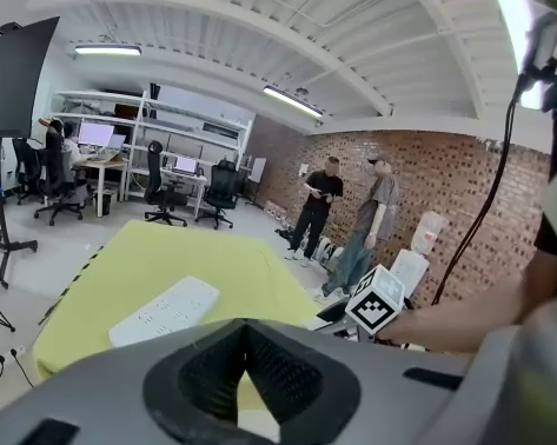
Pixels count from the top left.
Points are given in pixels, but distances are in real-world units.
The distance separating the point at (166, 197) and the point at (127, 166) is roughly 1.40 m.
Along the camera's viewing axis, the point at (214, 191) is 2.98 m out.
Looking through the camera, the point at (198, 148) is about 4.11 m away.
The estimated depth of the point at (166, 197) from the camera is 1.92 m.
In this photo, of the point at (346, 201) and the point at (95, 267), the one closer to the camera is the point at (95, 267).
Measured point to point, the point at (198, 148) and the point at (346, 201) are 3.69 m apart.
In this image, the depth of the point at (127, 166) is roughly 2.32 m.
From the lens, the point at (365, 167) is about 2.96 m away.
